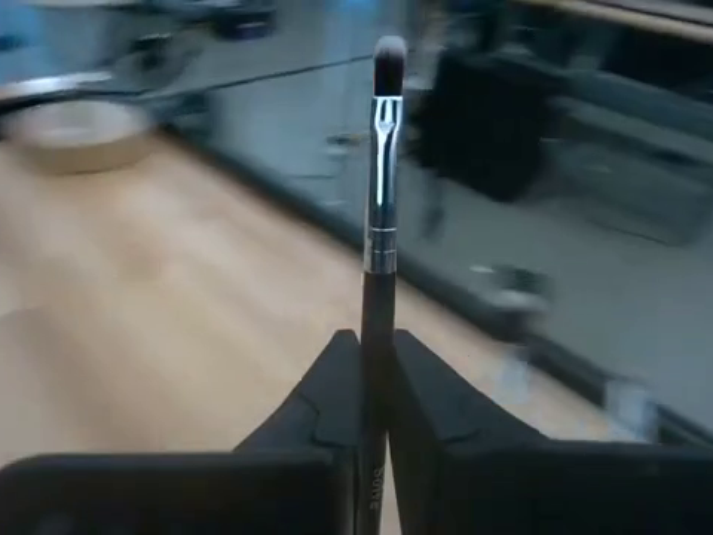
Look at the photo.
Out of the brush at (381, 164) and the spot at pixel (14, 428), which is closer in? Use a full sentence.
Of the brush at (381, 164) and the spot at pixel (14, 428), the shallower in depth is the brush at (381, 164).

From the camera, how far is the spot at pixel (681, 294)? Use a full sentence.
The spot at pixel (681, 294) is at a depth of 2.07 meters.

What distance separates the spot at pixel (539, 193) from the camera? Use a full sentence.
The camera sees the spot at pixel (539, 193) at a depth of 2.59 meters.

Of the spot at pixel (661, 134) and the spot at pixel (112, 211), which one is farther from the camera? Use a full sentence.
Checking the spot at pixel (112, 211) against the spot at pixel (661, 134), the farther from the camera turns out to be the spot at pixel (661, 134).

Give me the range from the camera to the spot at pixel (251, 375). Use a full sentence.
Looking through the camera, the spot at pixel (251, 375) is about 0.34 meters away.

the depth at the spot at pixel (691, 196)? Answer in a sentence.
The distance from the camera to the spot at pixel (691, 196) comes out to 2.48 meters.

